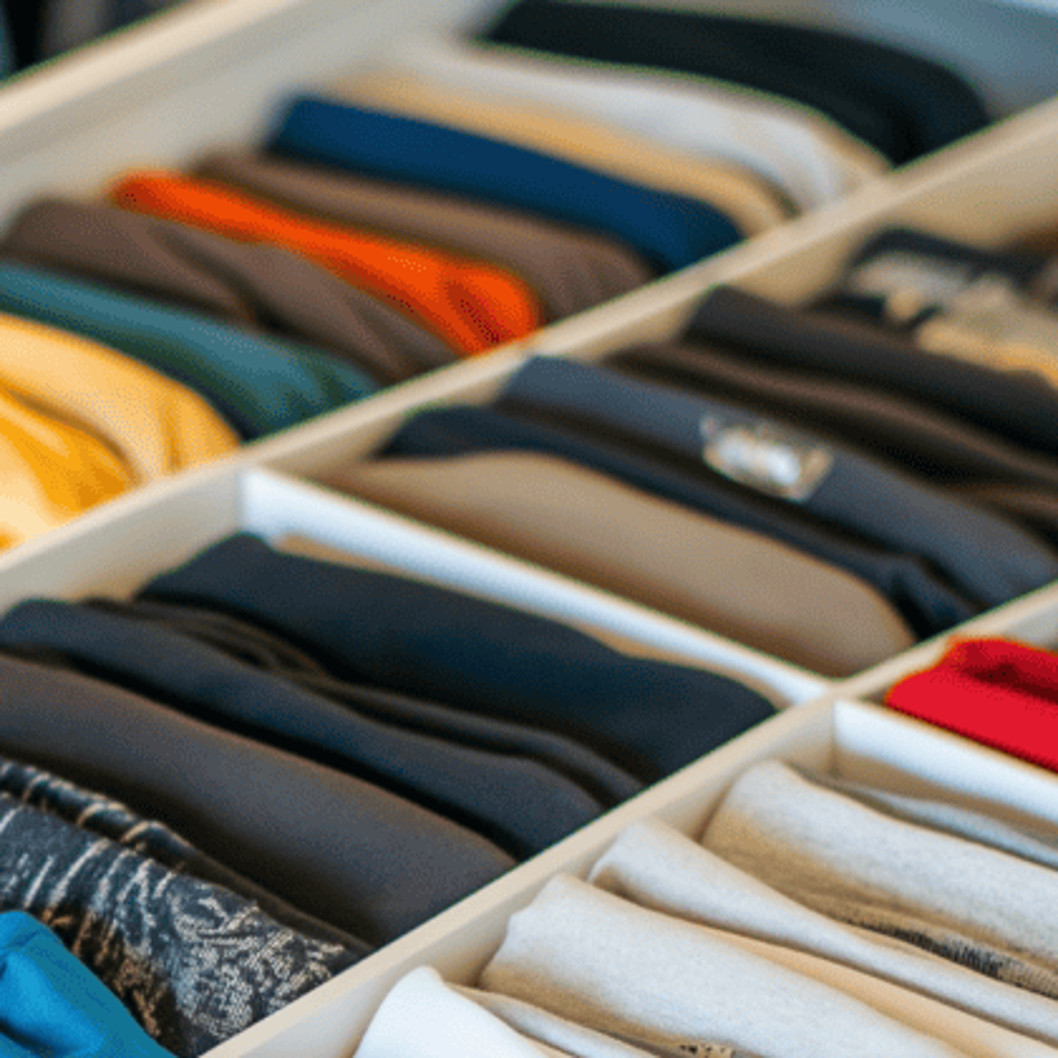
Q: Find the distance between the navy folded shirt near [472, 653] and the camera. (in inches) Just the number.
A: 64.0
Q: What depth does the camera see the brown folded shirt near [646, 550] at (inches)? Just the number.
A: 67.2
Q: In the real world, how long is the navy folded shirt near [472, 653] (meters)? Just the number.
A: 0.240
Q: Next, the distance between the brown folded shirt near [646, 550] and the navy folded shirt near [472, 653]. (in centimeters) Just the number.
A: 12.3
